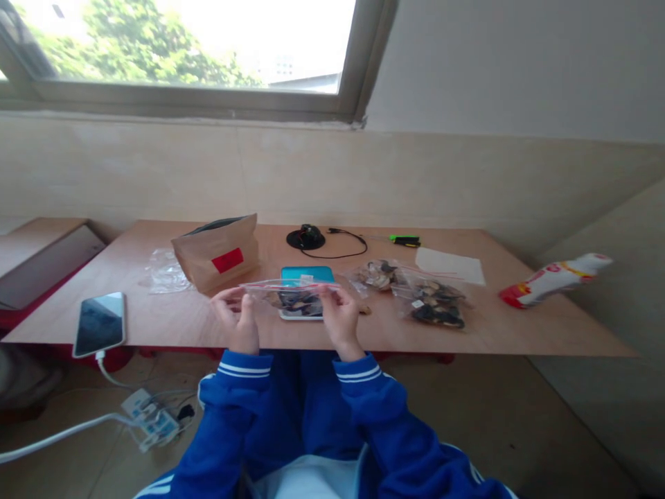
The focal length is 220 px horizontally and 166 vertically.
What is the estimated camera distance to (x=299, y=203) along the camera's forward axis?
0.70m

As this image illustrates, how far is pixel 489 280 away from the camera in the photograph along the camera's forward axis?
2.193 feet

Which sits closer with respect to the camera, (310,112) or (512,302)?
(310,112)

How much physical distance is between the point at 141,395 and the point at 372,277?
97.2 centimetres

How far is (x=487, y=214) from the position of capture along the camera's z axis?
0.83 meters

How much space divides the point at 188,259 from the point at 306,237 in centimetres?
36.1

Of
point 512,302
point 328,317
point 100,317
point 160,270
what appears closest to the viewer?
point 328,317

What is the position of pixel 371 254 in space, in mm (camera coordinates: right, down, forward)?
(110, 22, 691)

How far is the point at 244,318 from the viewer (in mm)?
293

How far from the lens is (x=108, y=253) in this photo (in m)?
0.53

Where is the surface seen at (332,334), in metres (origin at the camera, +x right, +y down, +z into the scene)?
(-0.003, 0.164, 0.323)

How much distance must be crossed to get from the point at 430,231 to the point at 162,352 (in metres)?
1.24

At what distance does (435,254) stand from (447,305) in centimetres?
26.6

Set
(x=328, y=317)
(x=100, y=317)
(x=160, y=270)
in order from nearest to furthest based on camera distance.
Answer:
(x=328, y=317)
(x=100, y=317)
(x=160, y=270)

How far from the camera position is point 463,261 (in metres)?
0.72

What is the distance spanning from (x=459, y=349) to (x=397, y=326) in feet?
0.39

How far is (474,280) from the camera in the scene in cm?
66.2

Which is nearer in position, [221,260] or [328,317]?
[328,317]

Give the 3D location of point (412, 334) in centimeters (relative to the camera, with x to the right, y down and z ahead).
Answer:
(15.6, 23.2, 48.2)

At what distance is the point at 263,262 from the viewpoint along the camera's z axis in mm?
609

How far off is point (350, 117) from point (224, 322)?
62.9 centimetres

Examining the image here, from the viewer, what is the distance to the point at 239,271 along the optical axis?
51.2cm
